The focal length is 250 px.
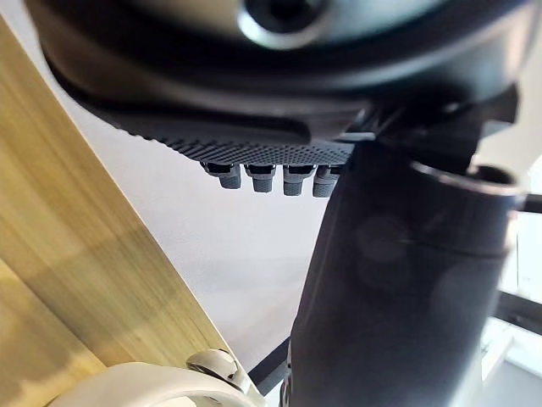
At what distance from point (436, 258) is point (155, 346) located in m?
0.168

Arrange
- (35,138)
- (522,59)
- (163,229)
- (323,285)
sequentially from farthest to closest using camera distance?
(163,229) → (35,138) → (323,285) → (522,59)

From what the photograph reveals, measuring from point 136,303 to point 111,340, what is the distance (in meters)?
0.023

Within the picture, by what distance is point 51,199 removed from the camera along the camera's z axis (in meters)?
0.114

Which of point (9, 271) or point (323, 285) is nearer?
point (323, 285)

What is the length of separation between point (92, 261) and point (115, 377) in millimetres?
76

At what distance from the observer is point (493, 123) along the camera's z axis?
0.145 ft

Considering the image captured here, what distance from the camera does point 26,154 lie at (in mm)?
106

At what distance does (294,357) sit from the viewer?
0.241 feet

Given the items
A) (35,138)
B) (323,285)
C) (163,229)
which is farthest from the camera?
(163,229)

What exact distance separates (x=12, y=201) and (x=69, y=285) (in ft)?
0.149

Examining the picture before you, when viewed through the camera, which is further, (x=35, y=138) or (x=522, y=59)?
(x=35, y=138)

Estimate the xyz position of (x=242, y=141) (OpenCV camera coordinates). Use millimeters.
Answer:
(-10, -19, 64)

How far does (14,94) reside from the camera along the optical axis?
0.100 meters

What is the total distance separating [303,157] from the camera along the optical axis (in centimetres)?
7.1

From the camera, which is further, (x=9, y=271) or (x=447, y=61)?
(x=9, y=271)

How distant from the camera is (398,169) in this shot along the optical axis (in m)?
0.054

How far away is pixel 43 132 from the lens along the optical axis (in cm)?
10.7

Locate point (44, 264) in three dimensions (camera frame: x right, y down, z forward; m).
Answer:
(-0.112, 0.023, 0.117)

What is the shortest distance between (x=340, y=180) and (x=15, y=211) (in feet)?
0.453

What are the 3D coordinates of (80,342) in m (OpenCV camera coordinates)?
(-0.084, 0.052, 0.104)

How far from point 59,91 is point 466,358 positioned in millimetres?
228

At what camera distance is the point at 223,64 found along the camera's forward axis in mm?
47
